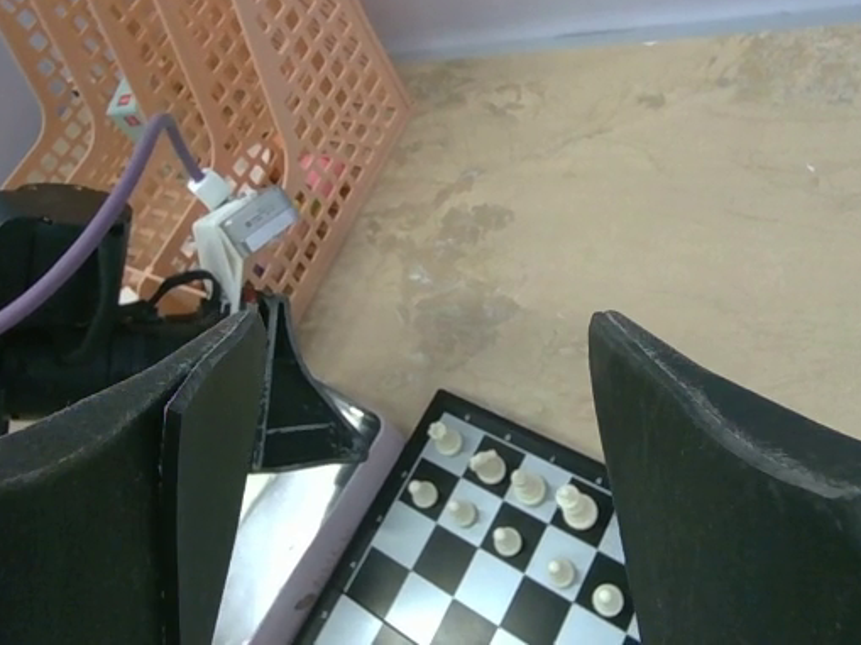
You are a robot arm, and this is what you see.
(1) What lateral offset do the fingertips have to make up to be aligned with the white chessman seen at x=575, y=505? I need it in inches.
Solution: From here, 3.2 in right.
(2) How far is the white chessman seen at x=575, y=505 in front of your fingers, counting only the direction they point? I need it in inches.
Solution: Approximately 2.4 in.
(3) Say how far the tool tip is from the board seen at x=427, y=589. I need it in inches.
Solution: It measures 13.5 in.
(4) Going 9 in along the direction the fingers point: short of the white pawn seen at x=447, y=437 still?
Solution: No.
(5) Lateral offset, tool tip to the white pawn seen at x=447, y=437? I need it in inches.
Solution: From here, 0.4 in right.
